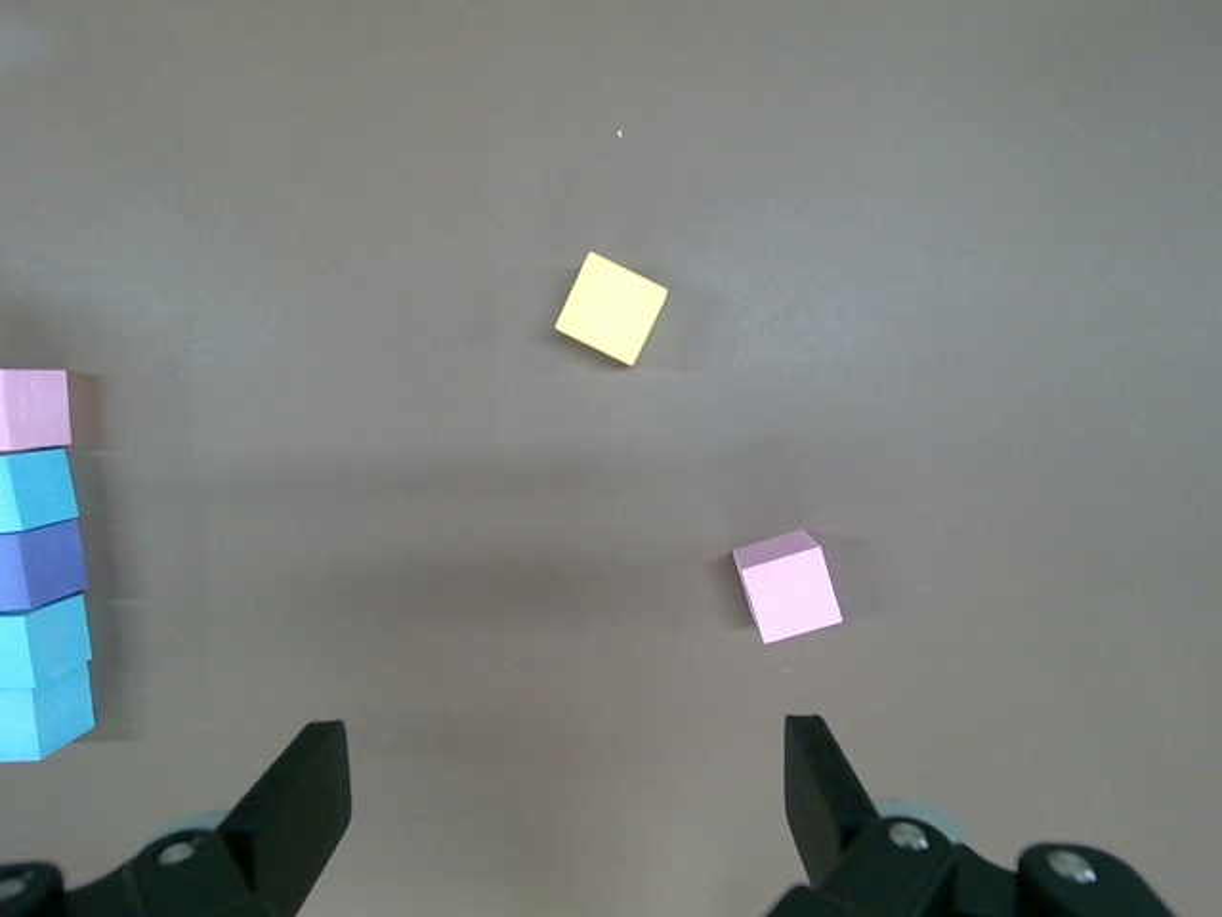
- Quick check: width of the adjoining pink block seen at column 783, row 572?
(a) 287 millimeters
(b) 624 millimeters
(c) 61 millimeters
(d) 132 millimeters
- c
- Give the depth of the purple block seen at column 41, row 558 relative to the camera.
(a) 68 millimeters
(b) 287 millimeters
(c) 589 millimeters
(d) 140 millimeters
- c
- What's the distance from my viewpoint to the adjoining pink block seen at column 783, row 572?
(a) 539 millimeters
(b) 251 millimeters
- a
